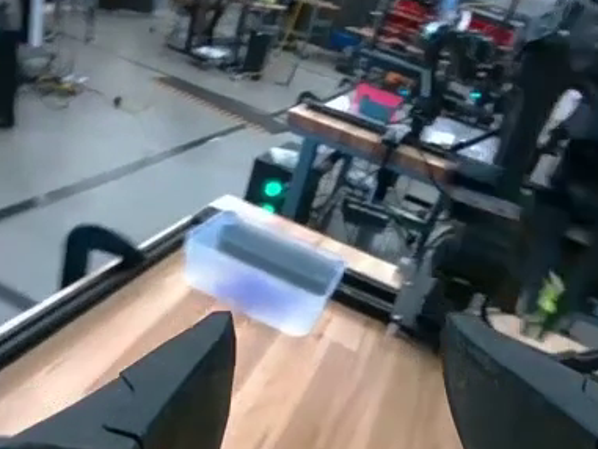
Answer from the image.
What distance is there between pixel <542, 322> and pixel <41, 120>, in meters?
~3.601 meters

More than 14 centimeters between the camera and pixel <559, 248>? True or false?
true

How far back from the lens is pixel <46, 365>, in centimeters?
~45.5 centimeters

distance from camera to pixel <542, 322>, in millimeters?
~296 millimeters

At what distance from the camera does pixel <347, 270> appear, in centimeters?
~74.6 centimeters

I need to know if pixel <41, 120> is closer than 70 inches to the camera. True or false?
false

